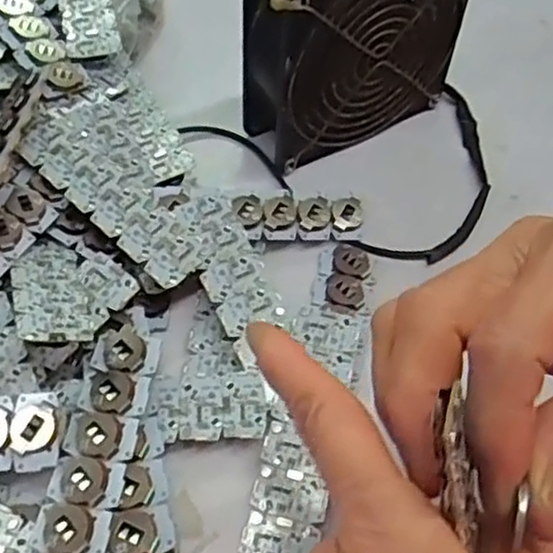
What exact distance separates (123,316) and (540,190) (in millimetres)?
240

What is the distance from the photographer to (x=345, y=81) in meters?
0.367

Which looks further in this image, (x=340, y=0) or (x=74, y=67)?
(x=74, y=67)

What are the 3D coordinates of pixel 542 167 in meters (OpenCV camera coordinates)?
(0.154, -0.063, 0.414)

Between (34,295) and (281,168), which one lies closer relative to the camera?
(34,295)

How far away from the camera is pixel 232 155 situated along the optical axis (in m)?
0.408

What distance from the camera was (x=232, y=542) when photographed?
28.4cm

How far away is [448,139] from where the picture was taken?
1.370ft

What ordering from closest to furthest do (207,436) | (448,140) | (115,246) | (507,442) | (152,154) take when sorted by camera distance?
(507,442) < (207,436) < (115,246) < (152,154) < (448,140)

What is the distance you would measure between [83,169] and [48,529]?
163mm

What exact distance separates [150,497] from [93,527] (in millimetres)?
23

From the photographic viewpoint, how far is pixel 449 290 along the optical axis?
0.650ft

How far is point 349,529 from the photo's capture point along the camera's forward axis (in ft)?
0.575

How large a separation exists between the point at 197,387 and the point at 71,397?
53 mm

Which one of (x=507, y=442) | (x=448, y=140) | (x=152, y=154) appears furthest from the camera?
(x=448, y=140)

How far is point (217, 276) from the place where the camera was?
0.332 m

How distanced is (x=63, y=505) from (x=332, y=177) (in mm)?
217

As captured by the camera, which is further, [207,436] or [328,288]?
[328,288]

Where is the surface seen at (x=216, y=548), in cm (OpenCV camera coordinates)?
(-2.3, 10.5, 28.4)

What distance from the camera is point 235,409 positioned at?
11.99 inches

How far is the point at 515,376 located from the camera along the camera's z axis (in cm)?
17.8

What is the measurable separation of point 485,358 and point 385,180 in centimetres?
23.1

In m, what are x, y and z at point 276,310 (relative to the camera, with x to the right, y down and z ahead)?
(0.000, 0.015, 0.327)
